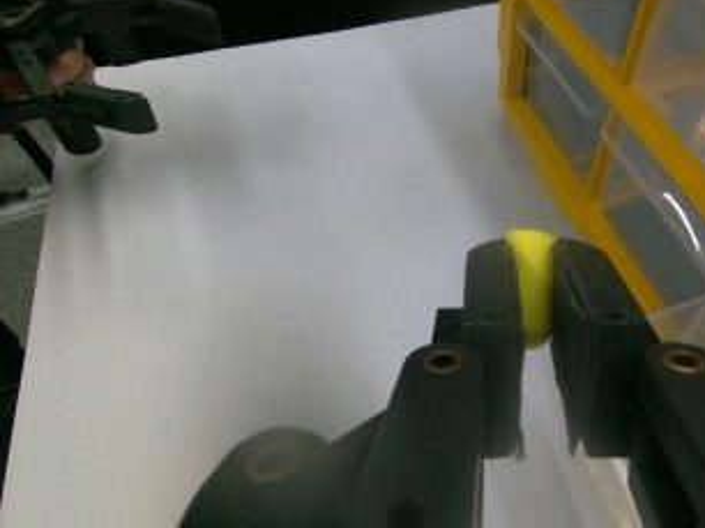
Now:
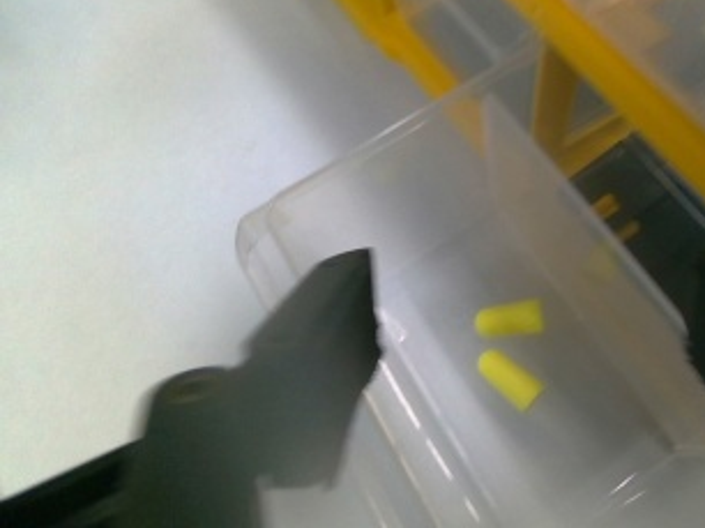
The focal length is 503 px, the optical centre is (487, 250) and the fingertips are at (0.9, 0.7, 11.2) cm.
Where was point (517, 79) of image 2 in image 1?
out of view
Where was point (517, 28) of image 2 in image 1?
out of view
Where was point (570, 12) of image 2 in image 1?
out of view
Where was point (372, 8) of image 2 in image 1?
[576, 193]
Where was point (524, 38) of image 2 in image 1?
out of view
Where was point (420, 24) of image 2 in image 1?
[614, 217]
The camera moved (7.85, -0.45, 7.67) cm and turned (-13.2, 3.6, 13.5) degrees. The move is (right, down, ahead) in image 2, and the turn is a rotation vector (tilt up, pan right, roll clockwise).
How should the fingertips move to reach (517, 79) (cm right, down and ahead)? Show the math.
In image 1: out of view, so can't triangulate
Depth by eye ≈ 14.7 cm
Right of the camera = (x - centre x) · depth / focal length = (517 - 487) · 14.7 / 503 = 0.9 cm
Down from the camera = (y - centre y) · depth / focal length = (79 - 250) · 14.7 / 503 = -5.0 cm
From the fingertips = (right, down, depth) - fingertips = (0.9, -5.0, 14.7) - (0.9, 0.7, 11.2) = (0.0, -5.7, 3.5) cm
Between the fingers? no
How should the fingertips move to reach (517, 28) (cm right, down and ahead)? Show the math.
In image 1: out of view, so can't triangulate
Depth by eye ≈ 14.4 cm
Right of the camera = (x - centre x) · depth / focal length = (517 - 487) · 14.4 / 503 = 0.9 cm
Down from the camera = (y - centre y) · depth / focal length = (28 - 250) · 14.4 / 503 = -6.4 cm
From the fingertips = (right, down, depth) - fingertips = (0.9, -6.4, 14.4) - (0.9, 0.7, 11.2) = (0.0, -7.1, 3.2) cm
Between the fingers? no
